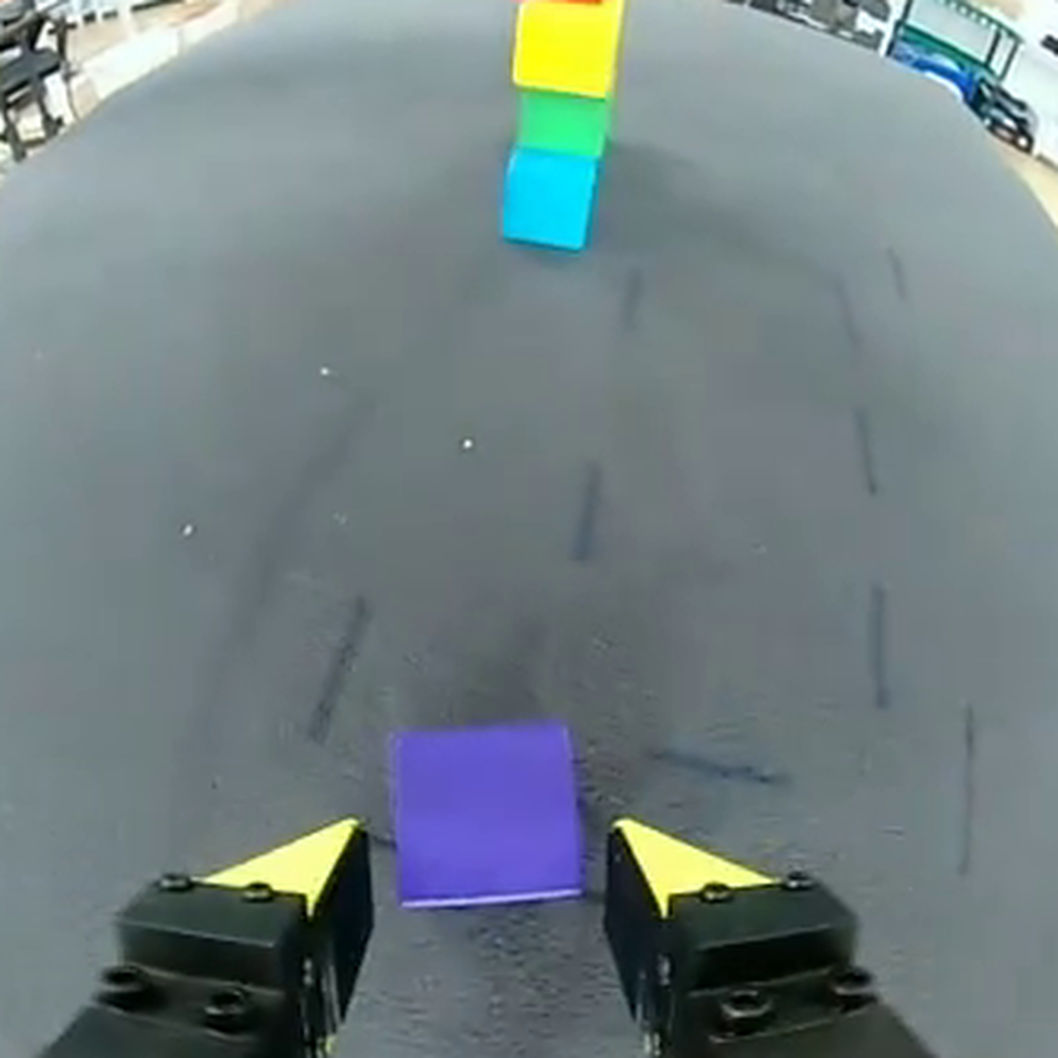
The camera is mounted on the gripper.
Operator: If someone denied that the yellow cube near (565, 49) is farther from the camera than the purple cube near (486, 809), would they be right or wrong?
Robot: Wrong
Operator: In a re-render with exponential distance fog, which would show weaker contrast, the purple cube near (486, 809) or the green cube near (559, 121)?
Robot: The green cube
Operator: To crop the purple cube near (486, 809) out of the photo while keeping the blue cube near (549, 185), which edge should you trim from: top or bottom?
Robot: Bottom
